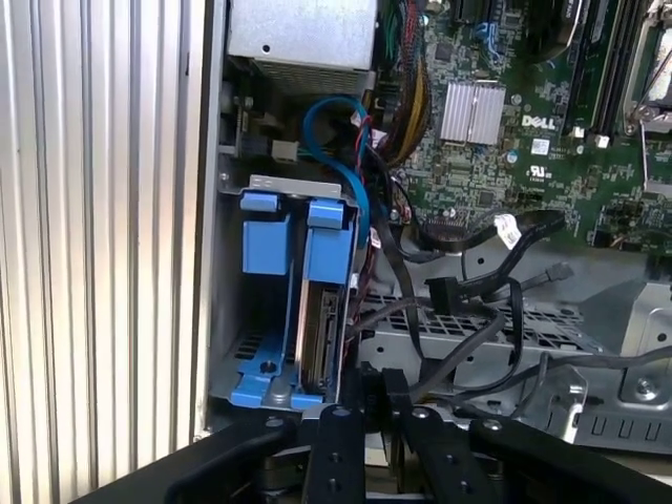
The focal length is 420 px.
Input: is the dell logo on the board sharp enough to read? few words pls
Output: Yes, it's readable
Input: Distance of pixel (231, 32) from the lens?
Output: Roughly 7.0 in.
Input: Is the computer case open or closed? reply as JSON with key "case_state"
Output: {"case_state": "open"}
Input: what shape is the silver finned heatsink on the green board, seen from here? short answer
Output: roughly square
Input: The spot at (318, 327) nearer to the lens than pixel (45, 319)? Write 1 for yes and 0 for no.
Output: 1
